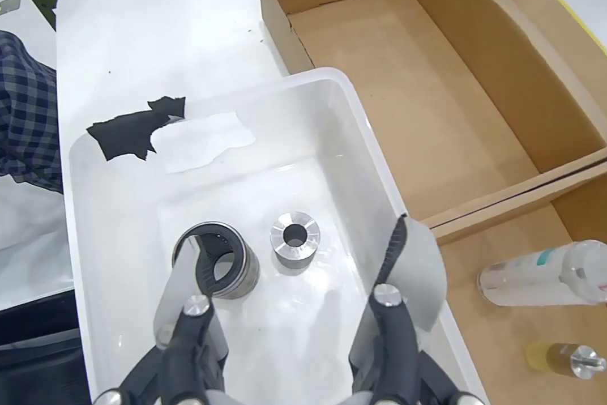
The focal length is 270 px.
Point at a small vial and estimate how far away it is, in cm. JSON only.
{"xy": [565, 359], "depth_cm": 18.5}
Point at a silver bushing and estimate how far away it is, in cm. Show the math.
Location: (294, 251)
Endpoints: (270, 240), (320, 240)
Size in pixels = 320 - 270 = 50 px
True size: about 3.8 cm
Distance = focal length * true size / size in pixels = 270 * 3.8 / 50 = 20.5 cm
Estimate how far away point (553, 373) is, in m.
0.216
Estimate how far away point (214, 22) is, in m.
0.336
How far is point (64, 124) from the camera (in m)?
0.298
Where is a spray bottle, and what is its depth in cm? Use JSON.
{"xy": [559, 275], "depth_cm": 15.8}
